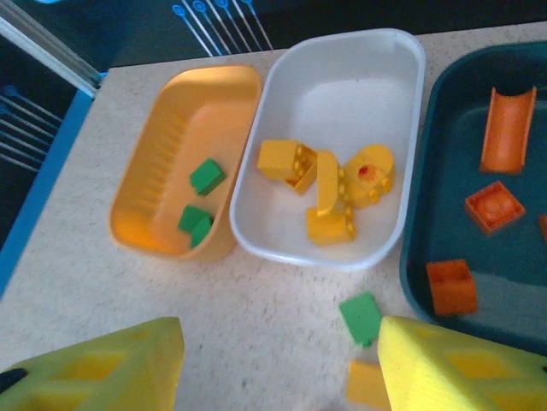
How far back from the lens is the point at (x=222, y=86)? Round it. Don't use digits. Forty-four centimetres
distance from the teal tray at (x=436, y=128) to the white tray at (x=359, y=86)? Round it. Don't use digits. Twelve centimetres
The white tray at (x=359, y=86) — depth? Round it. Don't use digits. Thirty-nine centimetres
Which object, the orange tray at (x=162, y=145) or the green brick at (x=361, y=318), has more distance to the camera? The orange tray
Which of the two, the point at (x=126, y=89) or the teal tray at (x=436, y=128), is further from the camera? The point at (x=126, y=89)
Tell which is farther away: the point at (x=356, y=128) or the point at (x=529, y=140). The point at (x=356, y=128)
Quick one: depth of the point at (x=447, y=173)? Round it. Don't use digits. Thirty-two centimetres
